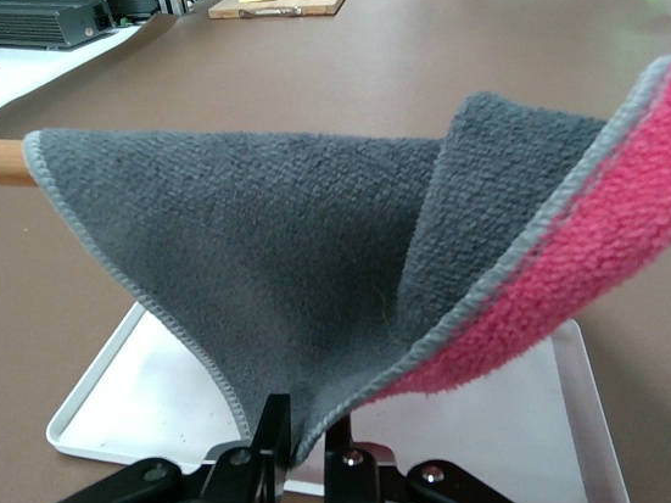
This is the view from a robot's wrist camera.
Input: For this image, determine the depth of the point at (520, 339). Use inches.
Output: Approximately 3.8 in.
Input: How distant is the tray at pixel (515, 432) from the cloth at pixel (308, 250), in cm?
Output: Approximately 13.7 cm.
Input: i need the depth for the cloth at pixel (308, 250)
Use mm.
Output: Approximately 128 mm.
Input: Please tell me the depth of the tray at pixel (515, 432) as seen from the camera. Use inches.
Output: Approximately 8.0 in.
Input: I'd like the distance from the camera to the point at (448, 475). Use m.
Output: Approximately 0.109 m.
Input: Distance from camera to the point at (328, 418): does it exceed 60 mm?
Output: Yes.
